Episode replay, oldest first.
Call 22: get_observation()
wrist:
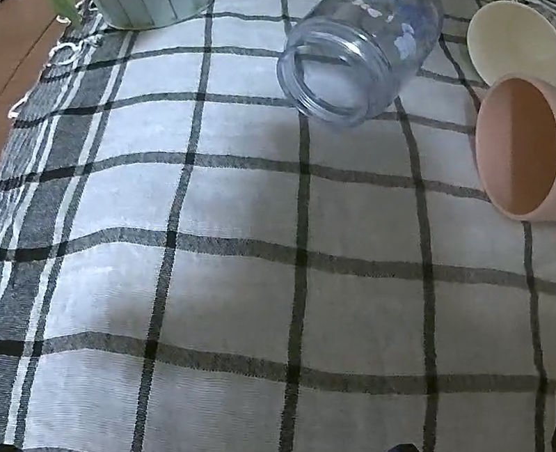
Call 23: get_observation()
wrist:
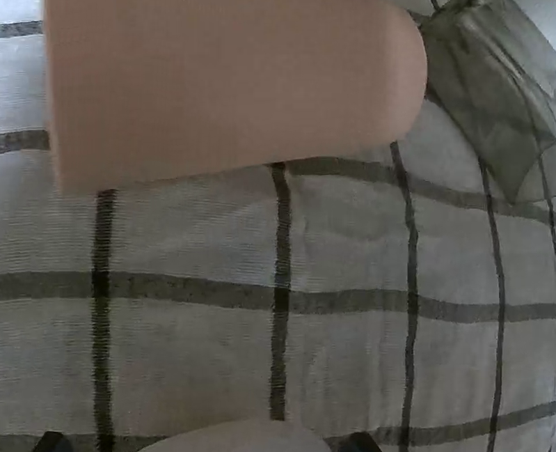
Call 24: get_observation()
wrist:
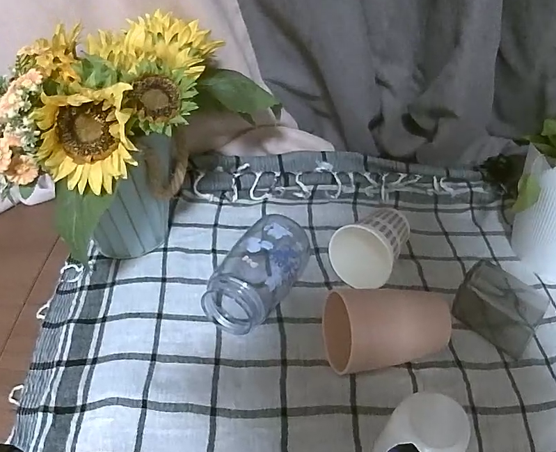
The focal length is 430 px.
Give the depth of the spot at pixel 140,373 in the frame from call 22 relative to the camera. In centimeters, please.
16.5
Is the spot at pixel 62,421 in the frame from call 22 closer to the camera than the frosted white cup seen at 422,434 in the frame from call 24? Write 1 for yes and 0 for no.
1
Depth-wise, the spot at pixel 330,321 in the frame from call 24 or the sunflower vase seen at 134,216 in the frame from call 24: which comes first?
spot at pixel 330,321 in the frame from call 24
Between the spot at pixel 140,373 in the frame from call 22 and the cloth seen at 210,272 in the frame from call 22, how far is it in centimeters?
5.5
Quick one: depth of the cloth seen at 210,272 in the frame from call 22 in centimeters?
19.1
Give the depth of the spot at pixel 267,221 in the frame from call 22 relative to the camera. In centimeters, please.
20.5
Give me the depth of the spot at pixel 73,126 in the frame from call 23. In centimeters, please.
7.9
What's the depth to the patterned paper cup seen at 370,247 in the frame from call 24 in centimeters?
43.4
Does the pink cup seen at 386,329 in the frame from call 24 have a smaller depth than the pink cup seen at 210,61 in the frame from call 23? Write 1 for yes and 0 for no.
0
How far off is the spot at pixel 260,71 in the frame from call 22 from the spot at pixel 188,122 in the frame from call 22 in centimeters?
6.4
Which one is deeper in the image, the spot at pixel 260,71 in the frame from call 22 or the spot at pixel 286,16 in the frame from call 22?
spot at pixel 286,16 in the frame from call 22
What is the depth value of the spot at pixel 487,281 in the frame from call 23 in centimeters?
18.5
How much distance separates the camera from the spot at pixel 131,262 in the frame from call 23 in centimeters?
13.0
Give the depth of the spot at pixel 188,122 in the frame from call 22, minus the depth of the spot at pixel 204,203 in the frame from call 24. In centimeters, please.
-34.4
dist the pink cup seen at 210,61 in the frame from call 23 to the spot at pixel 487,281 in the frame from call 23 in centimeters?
15.9
